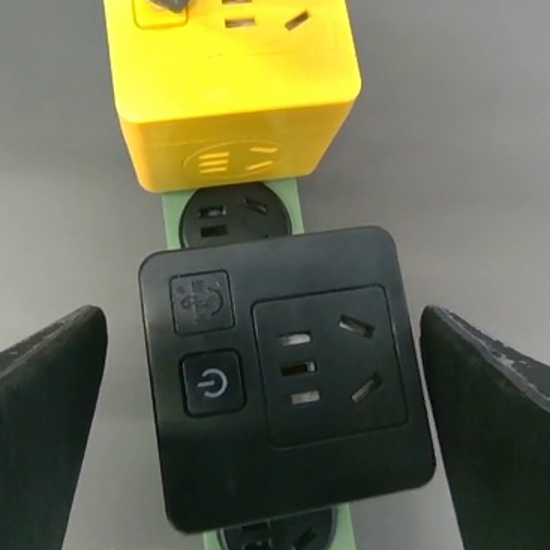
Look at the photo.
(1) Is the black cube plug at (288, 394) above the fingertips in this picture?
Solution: no
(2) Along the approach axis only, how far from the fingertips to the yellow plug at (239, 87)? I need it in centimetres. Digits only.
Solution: 3.5
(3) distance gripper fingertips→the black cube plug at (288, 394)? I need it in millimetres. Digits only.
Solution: 30
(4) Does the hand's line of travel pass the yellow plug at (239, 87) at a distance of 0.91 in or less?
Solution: no
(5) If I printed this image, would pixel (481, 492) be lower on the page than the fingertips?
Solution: yes
